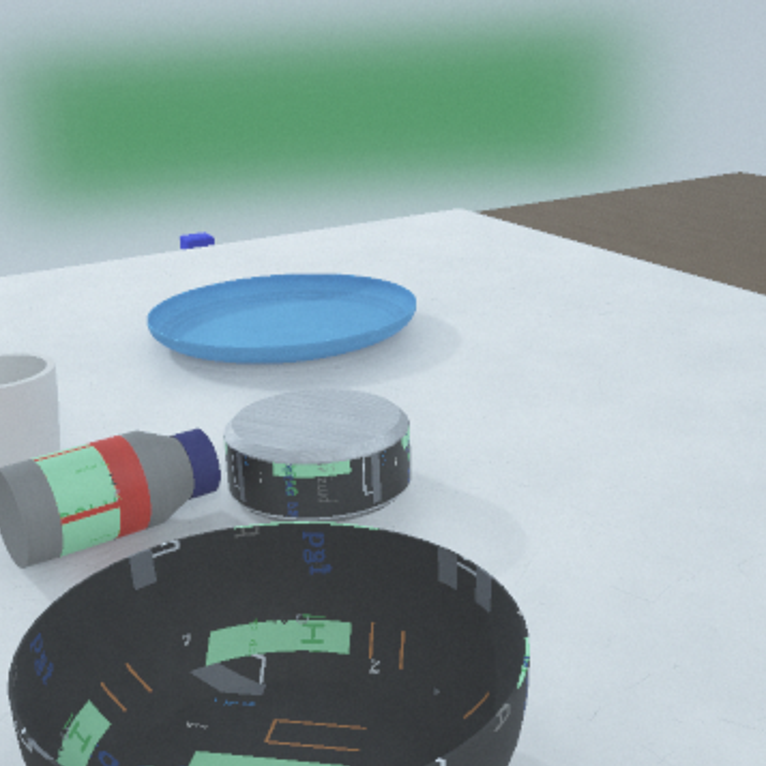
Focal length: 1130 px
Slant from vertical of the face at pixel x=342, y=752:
90 degrees
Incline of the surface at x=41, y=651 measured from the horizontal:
87 degrees
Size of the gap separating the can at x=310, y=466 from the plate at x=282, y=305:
4.8 inches
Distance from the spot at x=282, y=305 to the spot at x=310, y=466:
14.1 inches
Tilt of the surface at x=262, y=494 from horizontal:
90 degrees
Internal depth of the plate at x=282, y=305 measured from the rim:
0.6 inches
